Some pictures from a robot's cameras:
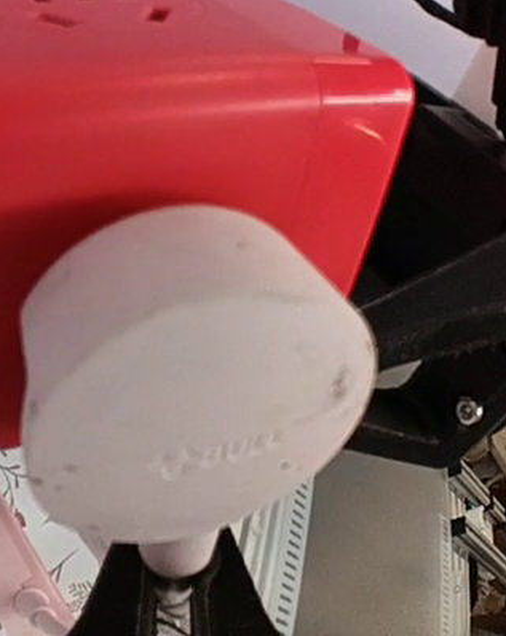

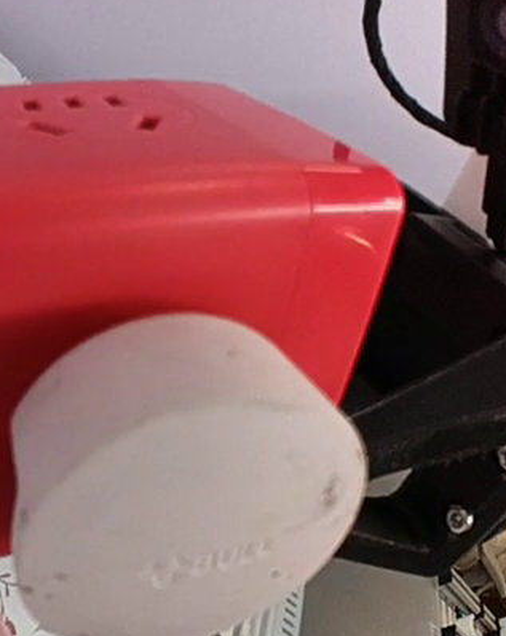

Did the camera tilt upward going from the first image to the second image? yes
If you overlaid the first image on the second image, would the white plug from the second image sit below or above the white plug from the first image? below
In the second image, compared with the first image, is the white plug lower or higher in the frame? lower
